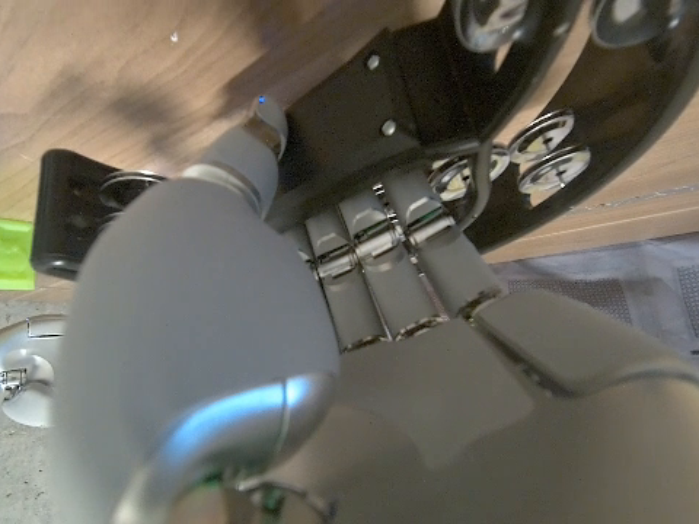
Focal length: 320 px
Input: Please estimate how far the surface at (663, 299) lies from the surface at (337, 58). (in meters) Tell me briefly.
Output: A string stretched from the surface at (663, 299) to the surface at (337, 58) would measure 0.670 meters.
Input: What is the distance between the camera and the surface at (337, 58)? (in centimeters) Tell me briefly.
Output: The surface at (337, 58) is at a depth of 14.8 centimeters.
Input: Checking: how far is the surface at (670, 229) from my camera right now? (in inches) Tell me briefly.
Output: In this image, the depth of the surface at (670, 229) is roughly 20.5 inches.
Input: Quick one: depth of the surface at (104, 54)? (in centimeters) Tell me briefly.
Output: The camera sees the surface at (104, 54) at a depth of 13.1 centimeters.
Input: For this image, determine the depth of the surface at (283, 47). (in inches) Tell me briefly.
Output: In this image, the depth of the surface at (283, 47) is roughly 5.5 inches.
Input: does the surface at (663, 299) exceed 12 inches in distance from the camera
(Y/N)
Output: Y.
